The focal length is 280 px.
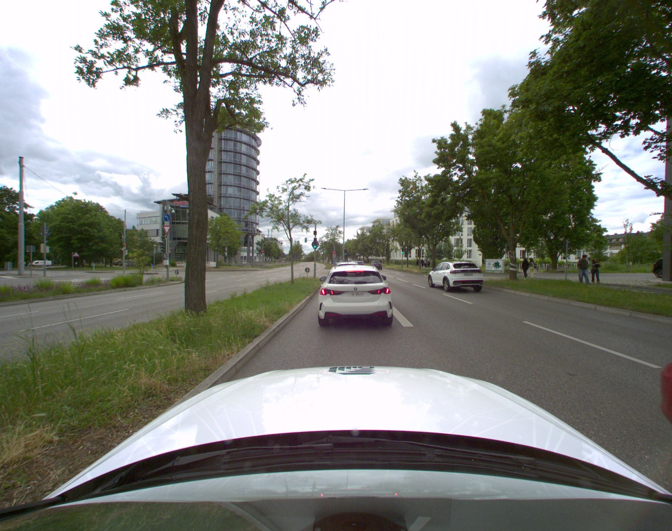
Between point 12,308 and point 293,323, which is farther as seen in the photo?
point 12,308

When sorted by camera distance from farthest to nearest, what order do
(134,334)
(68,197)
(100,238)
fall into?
(68,197), (100,238), (134,334)

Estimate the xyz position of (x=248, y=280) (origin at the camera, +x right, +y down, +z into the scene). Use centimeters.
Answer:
(-806, 134, 2624)

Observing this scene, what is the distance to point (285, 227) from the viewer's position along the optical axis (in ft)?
52.1

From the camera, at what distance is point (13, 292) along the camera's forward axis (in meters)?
12.7

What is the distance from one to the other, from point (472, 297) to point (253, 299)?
8689 mm

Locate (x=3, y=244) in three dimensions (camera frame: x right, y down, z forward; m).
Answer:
(-64.31, -4.12, 57.11)

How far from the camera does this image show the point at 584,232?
87.6ft

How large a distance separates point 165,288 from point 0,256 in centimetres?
7125

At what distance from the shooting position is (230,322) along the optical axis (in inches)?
234

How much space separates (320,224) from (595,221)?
103ft

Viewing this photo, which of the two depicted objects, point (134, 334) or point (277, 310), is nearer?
point (134, 334)

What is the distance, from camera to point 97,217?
5110cm

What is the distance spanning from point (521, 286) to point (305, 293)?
10.2m

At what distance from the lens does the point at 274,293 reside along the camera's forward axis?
38.3 ft

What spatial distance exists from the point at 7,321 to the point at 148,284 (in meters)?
12.1

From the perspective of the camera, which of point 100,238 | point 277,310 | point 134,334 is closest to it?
point 134,334

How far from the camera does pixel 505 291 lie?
1282 centimetres

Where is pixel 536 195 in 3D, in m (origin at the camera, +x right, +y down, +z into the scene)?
(12.07, -4.13, 16.14)

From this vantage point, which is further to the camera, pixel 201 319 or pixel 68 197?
pixel 68 197

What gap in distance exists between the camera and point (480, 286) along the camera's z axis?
42.0ft

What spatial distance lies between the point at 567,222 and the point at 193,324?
34.0 meters

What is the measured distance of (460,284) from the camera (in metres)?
12.4
